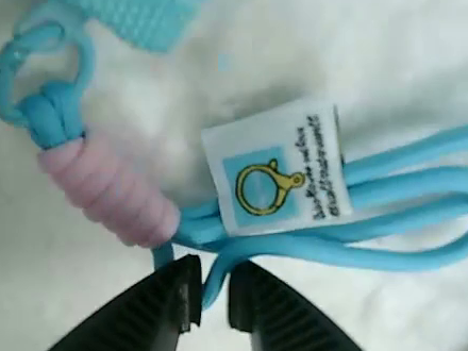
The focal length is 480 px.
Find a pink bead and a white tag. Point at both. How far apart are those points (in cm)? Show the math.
Pink bead: at (106, 200), depth ≈ 13.8 cm
White tag: at (277, 170), depth ≈ 14.0 cm
Difference across the image ≈ 5.0 cm
Depth difference = 14.0 - 13.8 = 0.2 cm
Distance = √(difference across the image² + depth difference²) = √(5.0² + 0.2²) = 5.0 cm
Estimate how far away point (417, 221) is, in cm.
14.4
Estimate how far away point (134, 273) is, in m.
0.173
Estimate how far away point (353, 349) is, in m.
0.098
